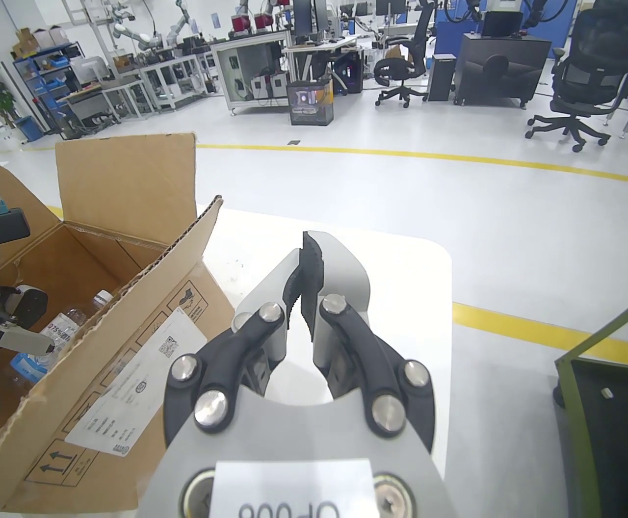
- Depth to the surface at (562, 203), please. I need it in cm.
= 131.2
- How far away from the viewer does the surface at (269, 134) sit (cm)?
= 262.5
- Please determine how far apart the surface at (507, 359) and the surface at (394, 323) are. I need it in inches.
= 30.0
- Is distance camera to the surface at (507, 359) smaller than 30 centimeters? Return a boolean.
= False
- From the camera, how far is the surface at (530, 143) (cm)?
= 182.7
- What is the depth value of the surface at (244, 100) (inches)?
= 130.5
